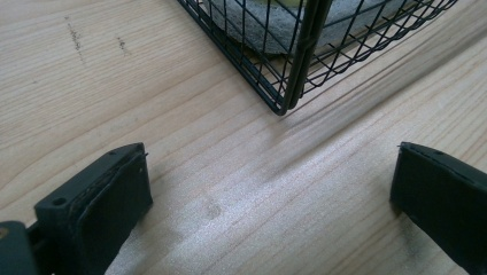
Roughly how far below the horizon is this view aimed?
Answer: 63°.
